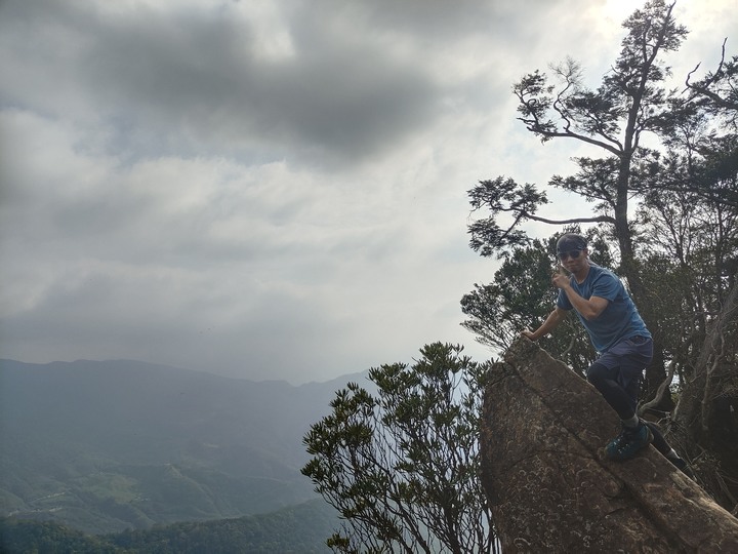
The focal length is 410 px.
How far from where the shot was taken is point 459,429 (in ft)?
21.5

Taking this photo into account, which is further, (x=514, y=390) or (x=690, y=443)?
(x=690, y=443)

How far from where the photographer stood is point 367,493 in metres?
6.24

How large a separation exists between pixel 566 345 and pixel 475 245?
21.3 feet

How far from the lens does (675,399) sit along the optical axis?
14.7 m

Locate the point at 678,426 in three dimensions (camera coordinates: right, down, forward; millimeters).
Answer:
(7350, 3547, 9789)

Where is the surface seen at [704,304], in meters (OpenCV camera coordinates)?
(11.23, 0.91, 13.77)

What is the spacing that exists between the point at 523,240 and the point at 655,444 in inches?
599

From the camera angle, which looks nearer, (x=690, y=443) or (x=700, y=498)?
(x=700, y=498)

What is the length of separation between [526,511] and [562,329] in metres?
11.3

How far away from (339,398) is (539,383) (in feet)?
9.97

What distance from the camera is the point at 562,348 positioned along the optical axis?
1434cm

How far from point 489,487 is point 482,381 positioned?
2.20 m

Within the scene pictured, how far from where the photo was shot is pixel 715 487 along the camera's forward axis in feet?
34.7

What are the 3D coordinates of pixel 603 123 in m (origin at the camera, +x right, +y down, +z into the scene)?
(10.46, -6.84, 18.38)

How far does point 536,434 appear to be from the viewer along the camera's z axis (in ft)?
16.1

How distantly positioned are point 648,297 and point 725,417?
4144 mm

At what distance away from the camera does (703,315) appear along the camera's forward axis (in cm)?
1298

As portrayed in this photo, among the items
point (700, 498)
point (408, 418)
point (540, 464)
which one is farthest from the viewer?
point (408, 418)

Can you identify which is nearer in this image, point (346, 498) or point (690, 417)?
point (346, 498)

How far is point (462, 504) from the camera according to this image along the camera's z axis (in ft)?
20.8

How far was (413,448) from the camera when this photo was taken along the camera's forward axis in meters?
6.54

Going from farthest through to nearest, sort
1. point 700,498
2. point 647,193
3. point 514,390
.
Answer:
point 647,193 > point 514,390 > point 700,498
